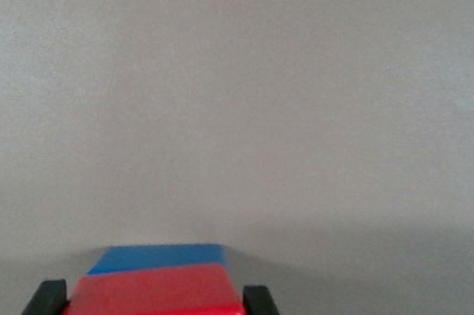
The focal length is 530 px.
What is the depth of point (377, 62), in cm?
23.5
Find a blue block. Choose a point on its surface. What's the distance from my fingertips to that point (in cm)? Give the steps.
Where the fingertips would meet: at (160, 313), depth: about 16.4 cm
Blue block: at (123, 258), depth: about 21.6 cm
Ahead = object depth - fingertip depth = 21.6 - 16.4 = 5.2 cm
Right of the fingertips: about -1.8 cm
Down from the fingertips: about -0.3 cm
Total distance = sqrt(ahead^2 + right^2 + down^2) = sqrt(5.2^2 + (-1.8)^2 + (-0.3)^2) = 5.5 cm
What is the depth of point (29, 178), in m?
0.23
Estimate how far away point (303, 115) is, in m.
0.23
